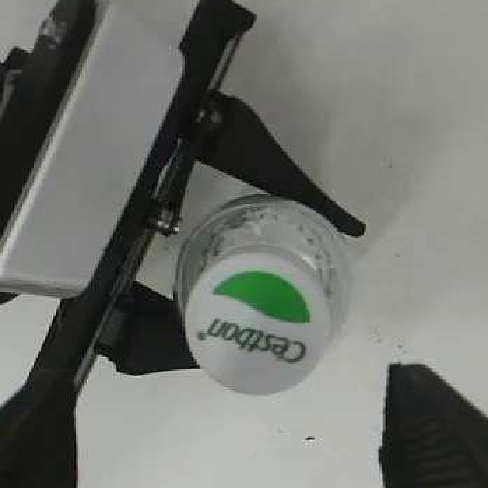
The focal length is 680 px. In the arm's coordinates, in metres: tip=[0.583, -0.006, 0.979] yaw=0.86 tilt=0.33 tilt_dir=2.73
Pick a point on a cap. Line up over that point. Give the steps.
Cap: at (262, 327)
Spot straight below the gripper: (242, 380)
Error right in the picture: about 0.004 m
Error up in the picture: about 0.012 m
Picture right, in the arm's axes = (cos(yaw), sin(yaw)) = (cos(0.86), sin(0.86)) = (0.652, 0.758)
Picture up, in the arm's axes = (-sin(yaw), cos(yaw)) = (-0.758, 0.652)
Move = error right * picture right + error up * picture up = 0.004 * (0.652, 0.758) + 0.012 * (-0.758, 0.652) = (-0.006, 0.011) m
New position = tip + move = (0.583, -0.006) + (-0.006, 0.011) = (0.577, 0.005) m
Distance to move = sqrt((-0.006)^2 + 0.011^2) = 0.013 m
Lined up already (within 0.02 m)? 0.013 < 0.02, so yes
